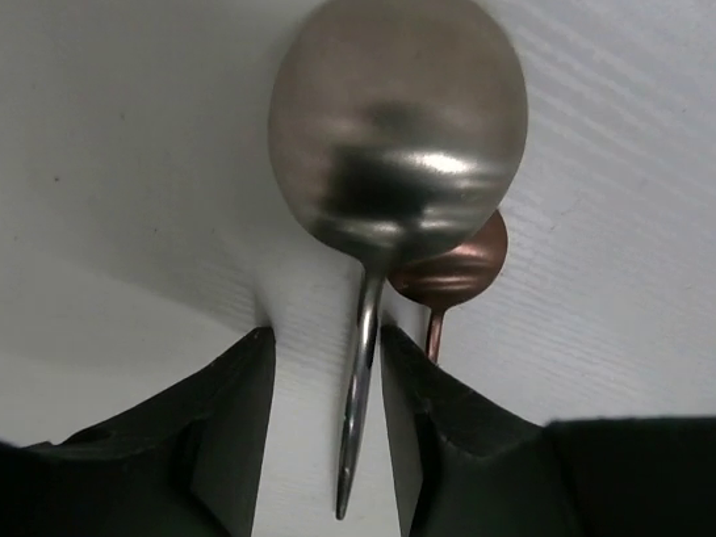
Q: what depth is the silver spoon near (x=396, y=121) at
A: 8.7 cm
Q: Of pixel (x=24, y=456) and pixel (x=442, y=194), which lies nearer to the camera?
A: Pixel (x=24, y=456)
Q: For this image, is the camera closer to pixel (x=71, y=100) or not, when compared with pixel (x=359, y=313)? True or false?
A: True
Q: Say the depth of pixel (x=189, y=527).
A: 7.1 cm
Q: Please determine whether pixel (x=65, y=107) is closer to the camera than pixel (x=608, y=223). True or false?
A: True
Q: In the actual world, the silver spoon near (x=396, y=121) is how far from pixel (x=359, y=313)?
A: 6.0 cm
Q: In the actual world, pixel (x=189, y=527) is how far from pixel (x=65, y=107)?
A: 8.4 cm
